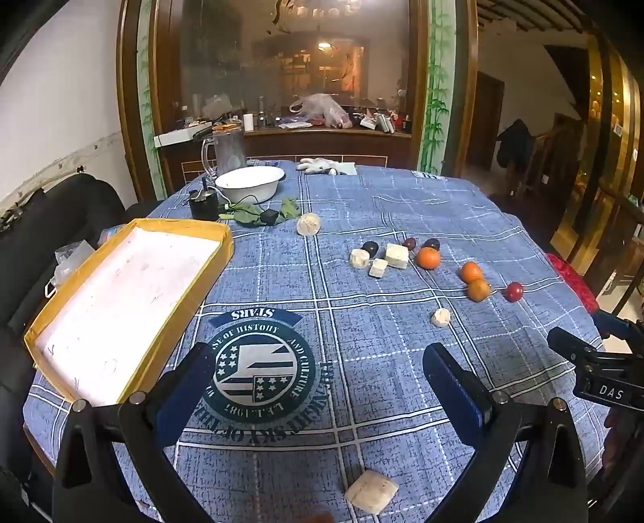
Distance from camera to the point at [152, 195]: does it exceed 3000 millimeters? (yes/no) no
Which object, the point at [446, 363] or the point at [200, 134], has more distance to the camera? point at [200, 134]
Where along the depth axis is the point at [232, 272], counting from the camera? Use mm. Leave out the unit. 333
